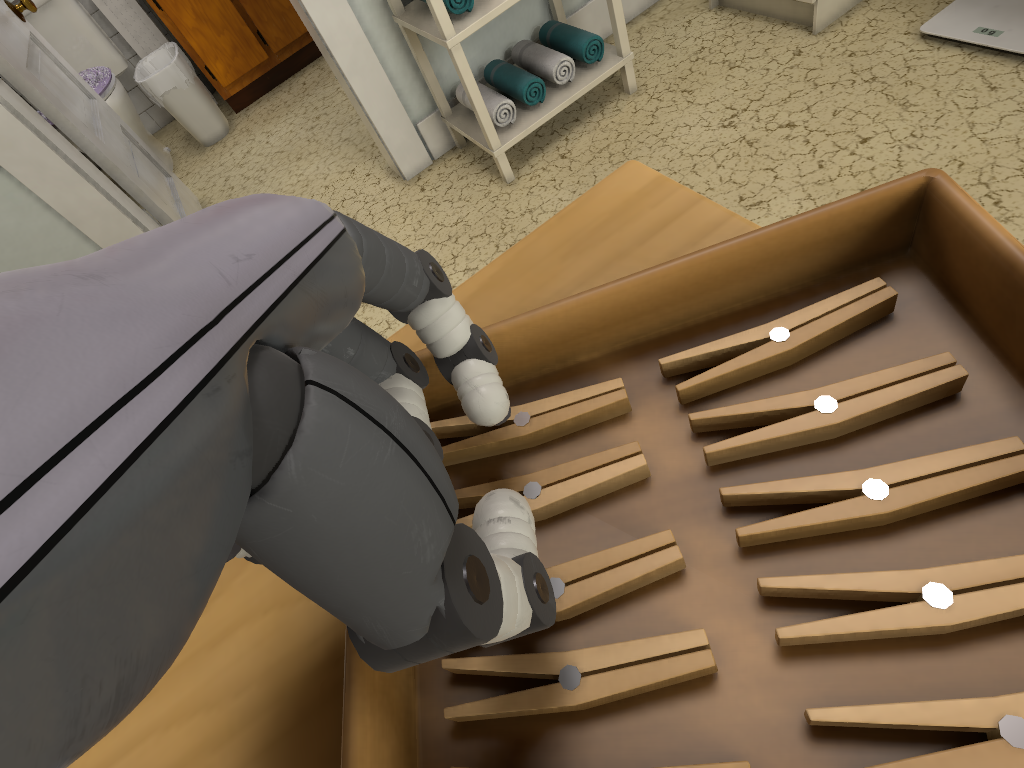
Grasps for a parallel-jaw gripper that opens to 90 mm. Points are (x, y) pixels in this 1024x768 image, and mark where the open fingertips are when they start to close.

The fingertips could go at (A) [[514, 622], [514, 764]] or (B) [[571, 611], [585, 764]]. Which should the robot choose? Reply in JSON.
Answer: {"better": "A", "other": "blocked"}

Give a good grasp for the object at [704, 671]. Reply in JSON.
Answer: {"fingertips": [[510, 765], [520, 622]]}

